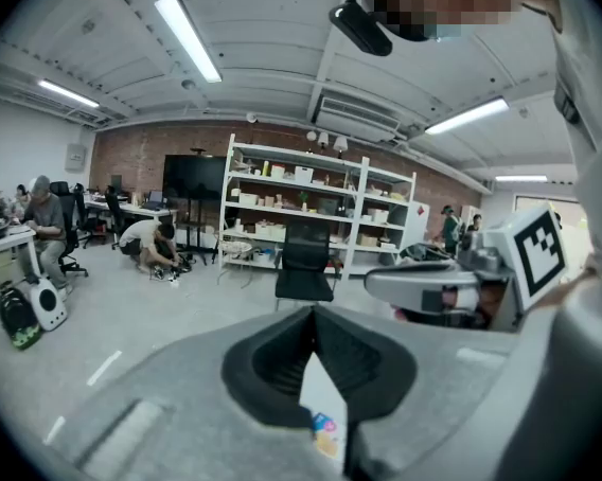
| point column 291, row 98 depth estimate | 2.2 metres |
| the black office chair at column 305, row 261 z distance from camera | 1.8 metres |
